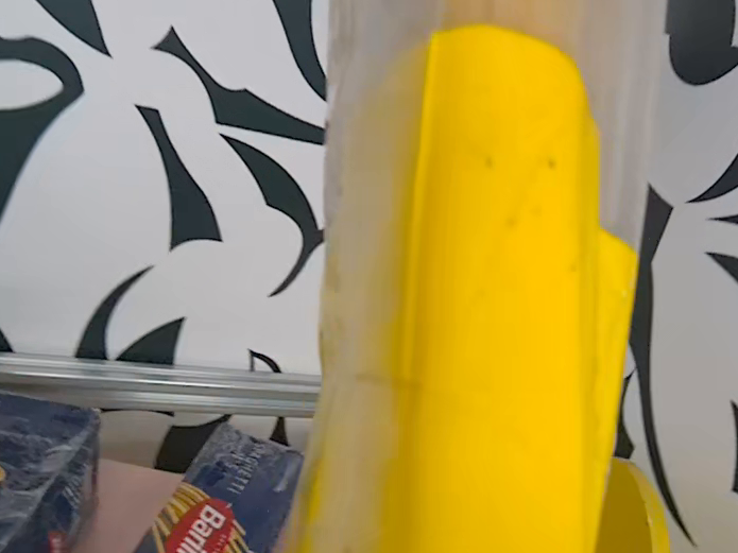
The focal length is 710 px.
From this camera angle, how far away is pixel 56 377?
0.645 meters

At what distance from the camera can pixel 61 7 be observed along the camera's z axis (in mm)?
570

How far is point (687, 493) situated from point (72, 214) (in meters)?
0.530

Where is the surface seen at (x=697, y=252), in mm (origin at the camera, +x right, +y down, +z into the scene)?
(255, -17, 535)

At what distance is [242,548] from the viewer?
0.451 metres

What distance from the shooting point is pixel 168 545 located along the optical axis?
0.429 metres

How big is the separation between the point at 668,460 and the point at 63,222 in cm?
51.8

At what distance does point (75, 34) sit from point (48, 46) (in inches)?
0.83

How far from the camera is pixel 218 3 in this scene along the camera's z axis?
59.4 cm

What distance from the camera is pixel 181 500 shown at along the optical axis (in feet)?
1.548

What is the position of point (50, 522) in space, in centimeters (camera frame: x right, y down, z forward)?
(-17.4, 13.0, 40.3)

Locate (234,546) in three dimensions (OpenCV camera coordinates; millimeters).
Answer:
(-85, 163, 450)

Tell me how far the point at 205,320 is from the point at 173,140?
152 millimetres

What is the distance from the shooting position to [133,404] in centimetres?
67.2

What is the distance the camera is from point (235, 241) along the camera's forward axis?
0.661 m

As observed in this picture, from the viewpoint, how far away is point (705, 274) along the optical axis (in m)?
0.523

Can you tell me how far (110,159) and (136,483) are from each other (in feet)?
0.793

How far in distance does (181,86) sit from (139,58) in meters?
0.033
